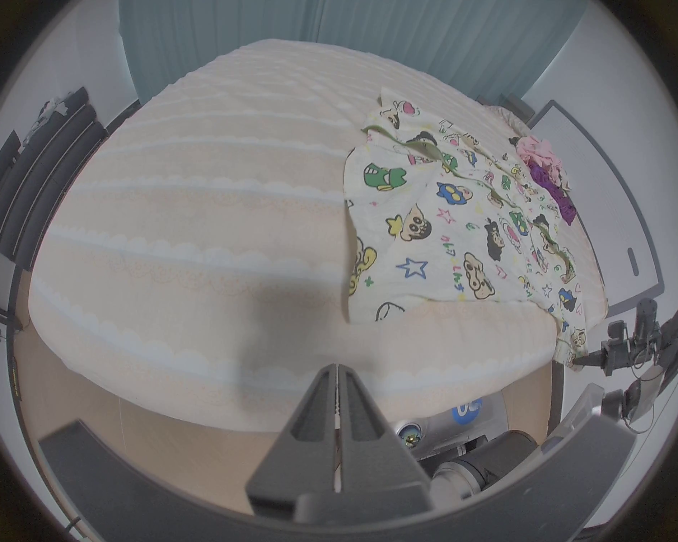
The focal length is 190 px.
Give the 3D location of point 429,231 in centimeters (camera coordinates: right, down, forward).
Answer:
(8.9, -3.9, 17.1)

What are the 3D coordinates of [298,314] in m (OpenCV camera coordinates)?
(-0.028, 0.030, 0.125)

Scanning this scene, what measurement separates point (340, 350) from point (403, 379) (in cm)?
5.6

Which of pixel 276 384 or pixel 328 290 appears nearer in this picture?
pixel 276 384

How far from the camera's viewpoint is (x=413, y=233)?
16.5 centimetres

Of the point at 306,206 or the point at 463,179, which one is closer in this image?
the point at 306,206

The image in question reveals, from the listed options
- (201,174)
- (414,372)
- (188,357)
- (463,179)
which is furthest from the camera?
(463,179)

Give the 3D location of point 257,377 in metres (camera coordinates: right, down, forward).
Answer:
(-0.053, 0.069, 0.105)

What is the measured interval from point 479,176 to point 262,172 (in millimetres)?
341

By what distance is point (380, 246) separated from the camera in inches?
5.77

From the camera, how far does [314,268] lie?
0.139 meters

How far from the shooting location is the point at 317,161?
0.185 meters

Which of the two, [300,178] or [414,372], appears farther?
[300,178]

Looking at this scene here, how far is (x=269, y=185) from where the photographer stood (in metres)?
0.160

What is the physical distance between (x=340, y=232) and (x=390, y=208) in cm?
5.3

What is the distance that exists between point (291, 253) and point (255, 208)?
55mm

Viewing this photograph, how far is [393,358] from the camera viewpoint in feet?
0.422

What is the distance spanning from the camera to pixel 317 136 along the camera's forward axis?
0.203m

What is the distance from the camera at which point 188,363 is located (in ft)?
0.311

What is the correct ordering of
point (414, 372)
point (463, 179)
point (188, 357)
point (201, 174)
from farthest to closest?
1. point (463, 179)
2. point (201, 174)
3. point (414, 372)
4. point (188, 357)

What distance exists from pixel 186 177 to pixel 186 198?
0.032 m

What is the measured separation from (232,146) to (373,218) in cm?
18.2

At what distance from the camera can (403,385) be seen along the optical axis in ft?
0.406
